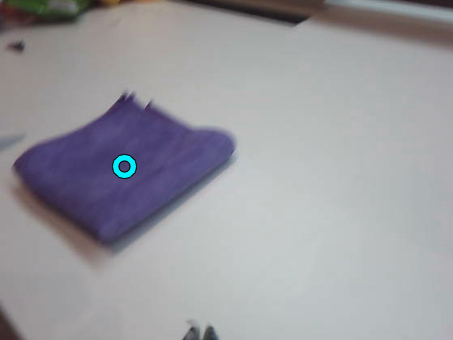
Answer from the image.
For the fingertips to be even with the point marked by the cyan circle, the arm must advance 23.6 centimetres.
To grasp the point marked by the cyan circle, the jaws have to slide left.
